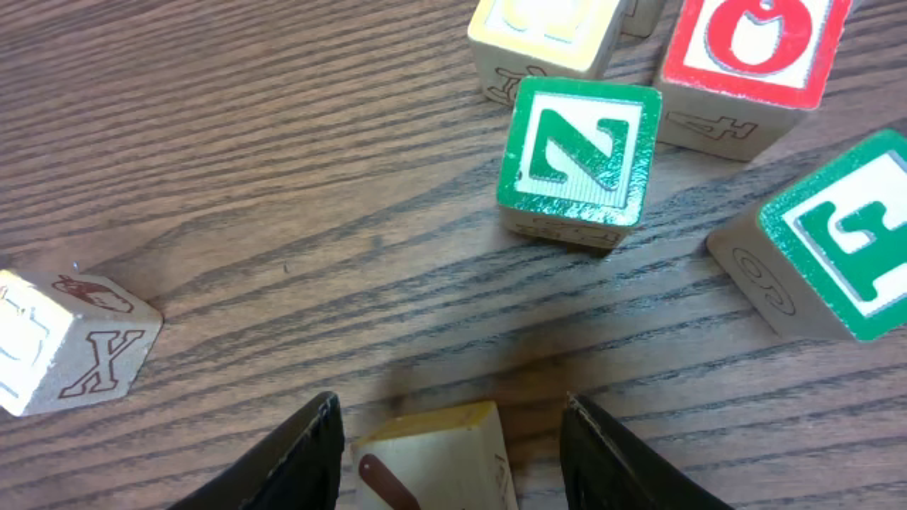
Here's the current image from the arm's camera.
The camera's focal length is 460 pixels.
Horizontally, the white-faced block near x=80, y=330 is offset from the gripper to the left.
In the wrist camera view, aligning the jaws with the green-topped block near x=584, y=129 takes a move of 1.1 in to the right and 2.2 in up.
Along the tool axis, the green-topped block near x=584, y=129 sits beyond the tool tip by 1.0 in.
